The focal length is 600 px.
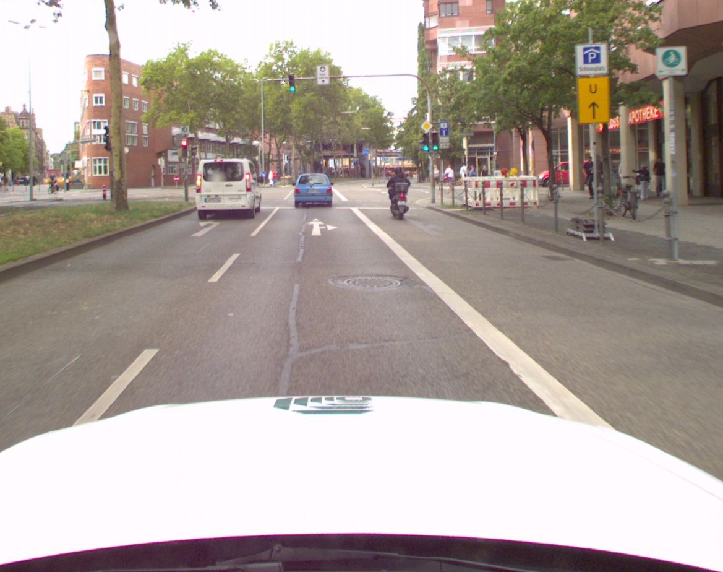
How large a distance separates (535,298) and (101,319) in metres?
4.95

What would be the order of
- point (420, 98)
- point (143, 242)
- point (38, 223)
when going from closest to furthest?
point (143, 242), point (38, 223), point (420, 98)

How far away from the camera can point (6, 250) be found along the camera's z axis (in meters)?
9.94

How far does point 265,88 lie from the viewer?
6955 centimetres

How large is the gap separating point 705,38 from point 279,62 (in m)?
54.1

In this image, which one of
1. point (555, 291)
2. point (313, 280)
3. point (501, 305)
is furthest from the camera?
point (313, 280)

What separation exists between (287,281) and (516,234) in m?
7.15

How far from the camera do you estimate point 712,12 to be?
15.2m

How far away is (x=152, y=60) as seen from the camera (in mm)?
65120

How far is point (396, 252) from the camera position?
36.8 ft

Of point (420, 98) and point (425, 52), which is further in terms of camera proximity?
point (425, 52)

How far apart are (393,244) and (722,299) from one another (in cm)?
634

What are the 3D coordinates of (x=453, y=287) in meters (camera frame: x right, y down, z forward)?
(1.15, -0.01, 8.05)

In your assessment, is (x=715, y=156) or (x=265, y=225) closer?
(x=265, y=225)

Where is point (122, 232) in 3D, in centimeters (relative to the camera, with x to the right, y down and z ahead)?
(-570, -123, 1388)

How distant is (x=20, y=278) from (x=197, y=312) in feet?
12.4

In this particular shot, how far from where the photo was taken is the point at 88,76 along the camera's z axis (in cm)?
7269

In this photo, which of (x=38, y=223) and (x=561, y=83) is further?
(x=561, y=83)

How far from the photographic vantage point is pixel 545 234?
1324 centimetres

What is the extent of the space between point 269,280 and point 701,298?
17.7 feet

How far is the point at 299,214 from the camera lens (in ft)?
67.5

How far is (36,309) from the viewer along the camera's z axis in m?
6.70

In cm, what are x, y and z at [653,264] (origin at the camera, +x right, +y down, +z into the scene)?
(417, -35, 912)
